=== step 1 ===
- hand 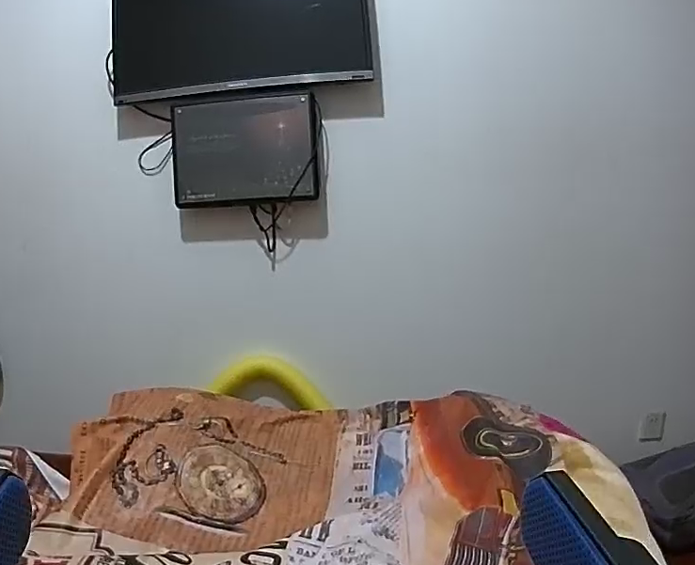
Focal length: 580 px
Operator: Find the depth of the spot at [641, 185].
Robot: 155 cm
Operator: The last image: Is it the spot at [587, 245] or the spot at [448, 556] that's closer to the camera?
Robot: the spot at [448, 556]
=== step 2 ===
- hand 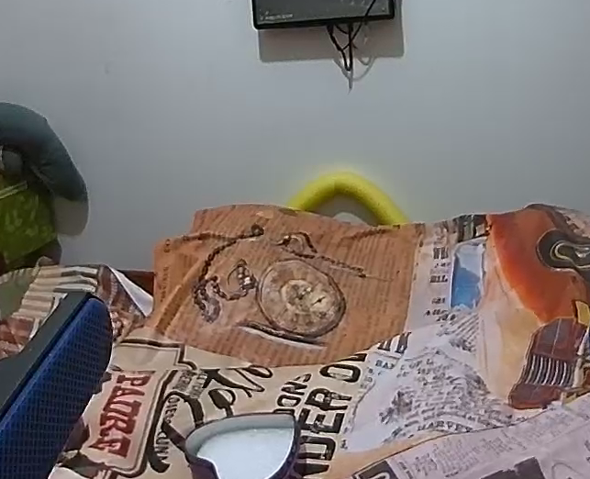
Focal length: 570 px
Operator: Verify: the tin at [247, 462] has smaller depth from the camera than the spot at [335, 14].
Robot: yes
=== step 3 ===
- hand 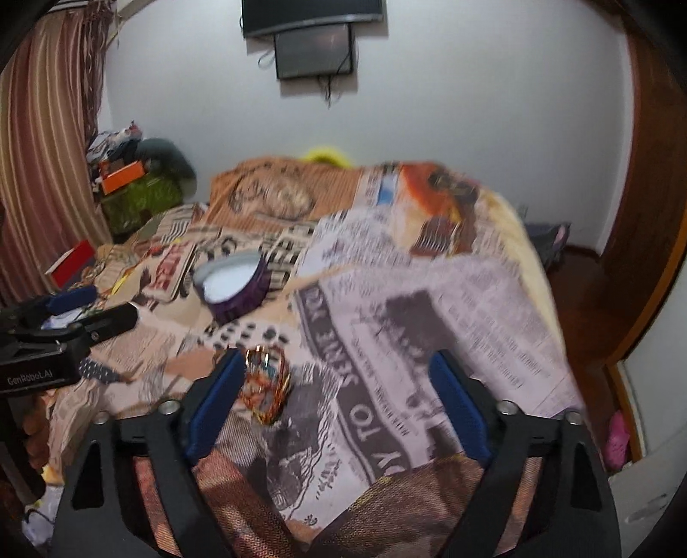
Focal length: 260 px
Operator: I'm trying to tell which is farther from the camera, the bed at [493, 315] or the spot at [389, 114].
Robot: the spot at [389, 114]
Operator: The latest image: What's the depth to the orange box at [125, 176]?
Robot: 108 cm
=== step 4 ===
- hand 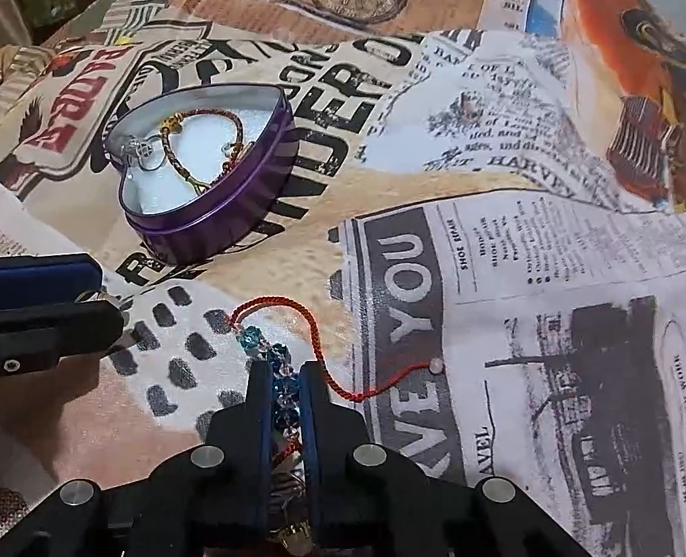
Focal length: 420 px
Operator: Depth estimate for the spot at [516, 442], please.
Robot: 12 cm
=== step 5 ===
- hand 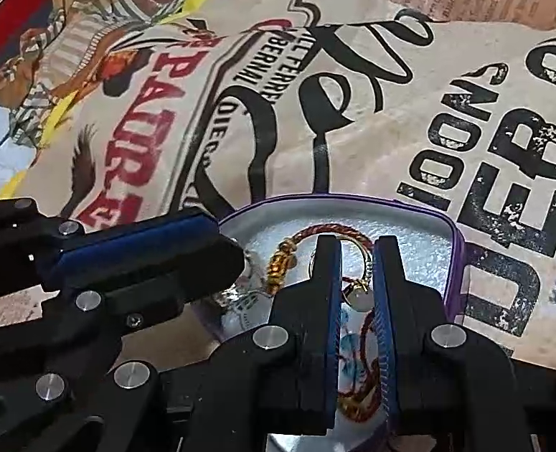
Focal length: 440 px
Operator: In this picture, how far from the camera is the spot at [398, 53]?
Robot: 25 cm
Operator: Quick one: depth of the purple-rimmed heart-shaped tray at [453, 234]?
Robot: 14 cm
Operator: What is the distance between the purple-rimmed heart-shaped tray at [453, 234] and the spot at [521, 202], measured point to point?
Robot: 4 cm
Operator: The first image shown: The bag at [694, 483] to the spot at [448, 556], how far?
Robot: 120 cm
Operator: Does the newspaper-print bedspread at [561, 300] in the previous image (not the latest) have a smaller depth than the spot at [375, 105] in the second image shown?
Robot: yes
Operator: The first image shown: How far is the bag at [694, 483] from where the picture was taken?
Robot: 136 cm
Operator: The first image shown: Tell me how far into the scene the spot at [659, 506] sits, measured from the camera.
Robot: 137 cm
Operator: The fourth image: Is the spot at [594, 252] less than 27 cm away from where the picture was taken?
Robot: yes
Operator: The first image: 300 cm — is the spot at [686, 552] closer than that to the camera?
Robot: yes
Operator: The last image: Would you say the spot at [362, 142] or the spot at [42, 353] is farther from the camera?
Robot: the spot at [362, 142]
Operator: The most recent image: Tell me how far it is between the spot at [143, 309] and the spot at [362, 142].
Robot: 12 cm
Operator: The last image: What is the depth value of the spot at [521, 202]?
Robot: 15 cm
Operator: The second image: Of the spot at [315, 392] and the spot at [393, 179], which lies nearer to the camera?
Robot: the spot at [315, 392]
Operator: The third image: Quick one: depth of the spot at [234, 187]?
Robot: 61 cm
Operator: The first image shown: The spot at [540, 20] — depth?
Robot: 151 cm
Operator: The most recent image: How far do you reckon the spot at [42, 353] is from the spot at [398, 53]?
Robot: 24 cm
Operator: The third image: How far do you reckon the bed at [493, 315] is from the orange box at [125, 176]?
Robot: 174 cm
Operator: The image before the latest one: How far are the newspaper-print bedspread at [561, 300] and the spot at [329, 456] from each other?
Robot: 11 cm
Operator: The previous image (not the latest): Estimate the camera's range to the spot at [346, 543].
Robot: 7 cm
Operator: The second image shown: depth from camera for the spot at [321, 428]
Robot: 50 cm
